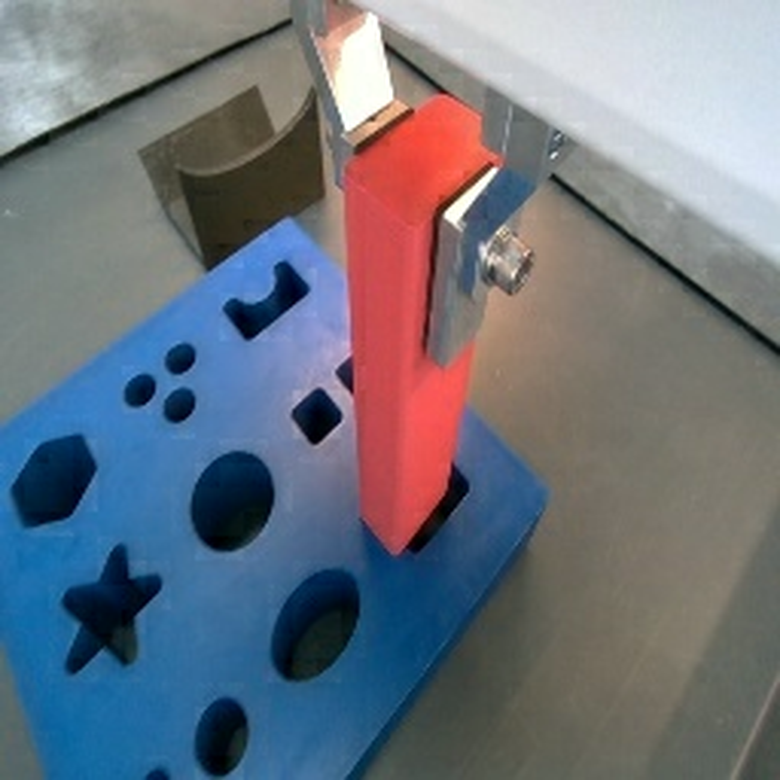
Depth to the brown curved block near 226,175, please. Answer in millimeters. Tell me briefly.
Roughly 353 mm.

